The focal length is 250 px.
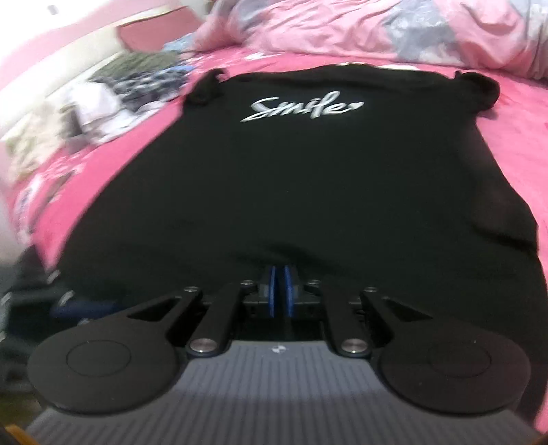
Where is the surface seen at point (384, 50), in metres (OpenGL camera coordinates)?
(0.216, 0.325, -0.416)

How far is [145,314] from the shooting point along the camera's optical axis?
0.068 metres

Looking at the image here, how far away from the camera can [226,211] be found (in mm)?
211

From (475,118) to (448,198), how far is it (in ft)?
0.548

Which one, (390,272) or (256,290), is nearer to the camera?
(256,290)

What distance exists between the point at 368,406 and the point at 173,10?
1874mm

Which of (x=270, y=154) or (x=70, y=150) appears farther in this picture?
(x=70, y=150)

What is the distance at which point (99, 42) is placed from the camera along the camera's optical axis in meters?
0.862

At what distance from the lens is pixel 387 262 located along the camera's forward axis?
0.464 ft

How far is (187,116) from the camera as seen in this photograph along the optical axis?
414 mm

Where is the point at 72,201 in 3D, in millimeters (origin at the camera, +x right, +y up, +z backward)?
(-340, 14, -321)

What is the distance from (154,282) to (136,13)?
5.380ft

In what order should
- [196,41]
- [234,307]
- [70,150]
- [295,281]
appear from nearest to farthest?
[234,307]
[295,281]
[70,150]
[196,41]

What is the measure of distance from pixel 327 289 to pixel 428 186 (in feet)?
0.445

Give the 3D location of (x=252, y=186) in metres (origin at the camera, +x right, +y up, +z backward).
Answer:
(-0.024, 0.021, -0.227)

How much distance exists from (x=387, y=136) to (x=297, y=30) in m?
0.533

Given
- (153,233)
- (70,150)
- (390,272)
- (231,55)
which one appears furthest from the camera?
(231,55)

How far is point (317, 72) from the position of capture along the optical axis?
386 millimetres

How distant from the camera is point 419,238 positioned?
0.146 metres

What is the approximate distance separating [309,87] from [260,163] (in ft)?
0.691

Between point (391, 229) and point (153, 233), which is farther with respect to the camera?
point (153, 233)

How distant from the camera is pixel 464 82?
0.241 metres

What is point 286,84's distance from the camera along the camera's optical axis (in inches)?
15.94
